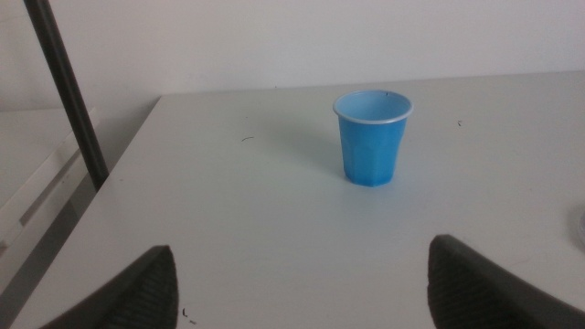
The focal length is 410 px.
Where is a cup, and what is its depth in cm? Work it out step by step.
Location: (372, 111)
Opposite edges: (372, 90), (372, 185)
Apparent span = 185 − 90 = 95 px
Actual span ≈ 9.6 cm
Distance = focal length × actual span / apparent span = 410 × 9.6 / 95 = 41.4 cm
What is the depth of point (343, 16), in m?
0.59
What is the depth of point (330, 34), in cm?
59.8
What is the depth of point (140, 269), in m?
0.10
